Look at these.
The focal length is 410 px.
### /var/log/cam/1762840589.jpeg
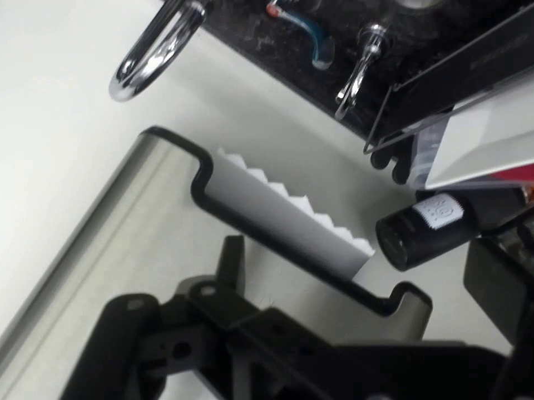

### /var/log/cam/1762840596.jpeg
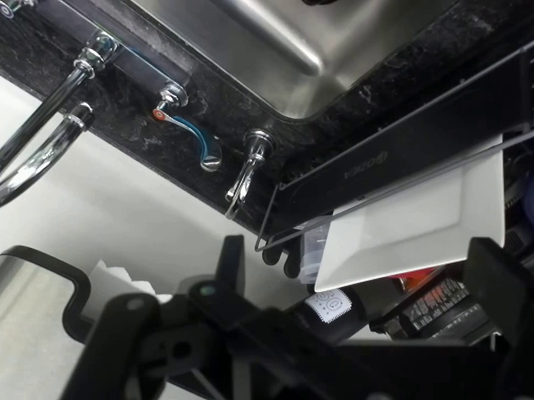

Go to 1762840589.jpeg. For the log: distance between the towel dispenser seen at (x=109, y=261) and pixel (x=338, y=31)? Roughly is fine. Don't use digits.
four hundred fifty-eight millimetres
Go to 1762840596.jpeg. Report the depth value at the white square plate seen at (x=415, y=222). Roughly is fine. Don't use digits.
three hundred thirty-eight millimetres
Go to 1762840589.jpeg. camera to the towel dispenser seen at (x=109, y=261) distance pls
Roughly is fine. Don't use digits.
three hundred twenty-three millimetres
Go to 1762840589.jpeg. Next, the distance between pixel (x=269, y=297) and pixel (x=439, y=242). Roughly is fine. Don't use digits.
two hundred sixty millimetres
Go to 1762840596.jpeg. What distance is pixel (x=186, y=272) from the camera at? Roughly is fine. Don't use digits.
five hundred eighty-three millimetres
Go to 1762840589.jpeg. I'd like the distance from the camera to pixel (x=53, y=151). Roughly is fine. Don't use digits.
five hundred fifty-one millimetres
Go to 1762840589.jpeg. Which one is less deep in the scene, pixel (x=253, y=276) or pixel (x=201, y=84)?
pixel (x=253, y=276)
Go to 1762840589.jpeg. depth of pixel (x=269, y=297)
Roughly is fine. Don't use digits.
three hundred thirty-three millimetres
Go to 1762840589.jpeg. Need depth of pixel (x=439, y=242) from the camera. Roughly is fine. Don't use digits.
four hundred eighty-seven millimetres
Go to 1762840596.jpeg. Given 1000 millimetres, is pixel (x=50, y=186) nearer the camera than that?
yes
